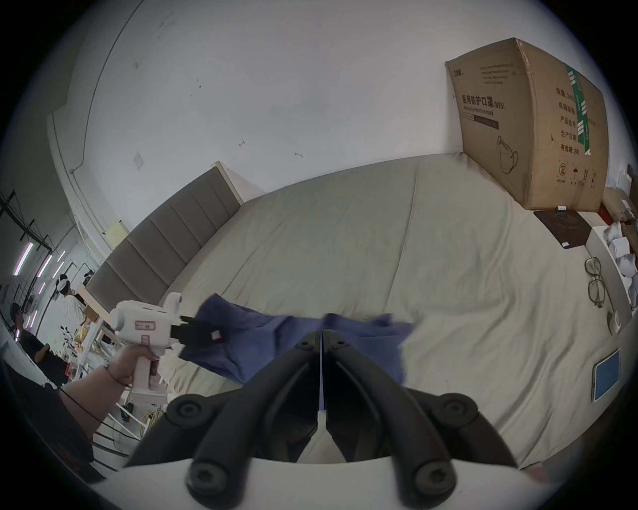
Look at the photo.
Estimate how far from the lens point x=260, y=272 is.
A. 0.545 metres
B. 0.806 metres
A. 0.545 metres
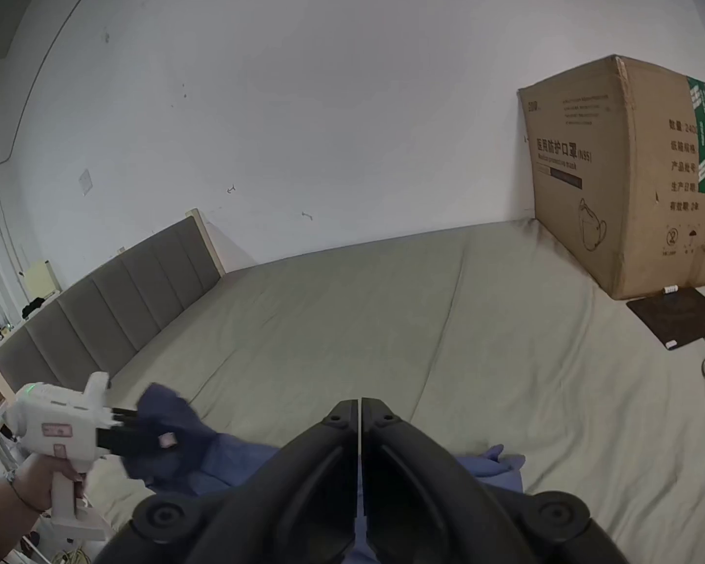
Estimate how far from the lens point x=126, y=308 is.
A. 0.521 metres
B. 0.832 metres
B. 0.832 metres
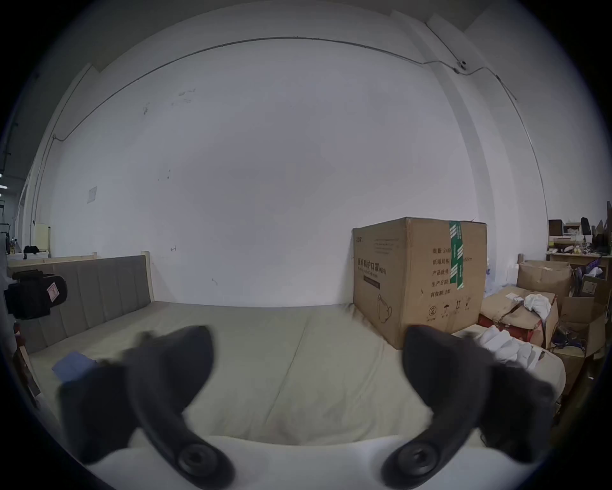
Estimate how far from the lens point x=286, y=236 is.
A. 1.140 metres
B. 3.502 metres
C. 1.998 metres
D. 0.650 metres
A. 1.140 metres
